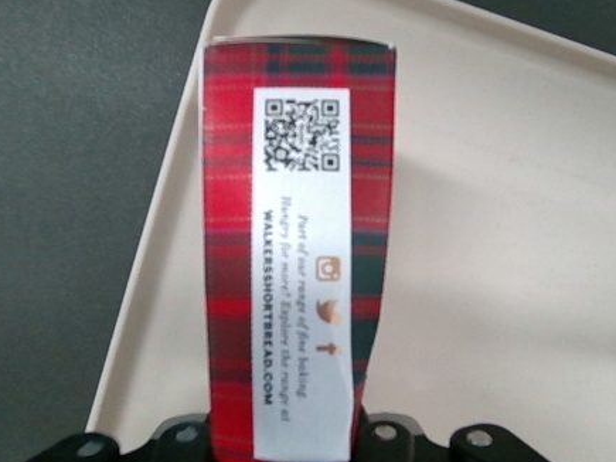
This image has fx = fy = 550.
distance pixel (211, 203) and pixel (130, 46)
1. 5.4 in
2. 2.9 in
-> 1. 5.4 in
Would you say pixel (385, 231) or pixel (469, 254) is farther from the camera?
1. pixel (385, 231)
2. pixel (469, 254)
-> 2. pixel (469, 254)
Compare the depth of pixel (254, 313) and pixel (130, 46). Which is farther?
1. pixel (130, 46)
2. pixel (254, 313)
-> 1. pixel (130, 46)
Let me know the depth of pixel (126, 438).
1. 4.4 in
2. 3.1 in
3. 8.6 in
4. 6.1 in
-> 3. 8.6 in
Pixel (194, 234) — depth?
1. 8.5 in
2. 3.9 in
-> 1. 8.5 in
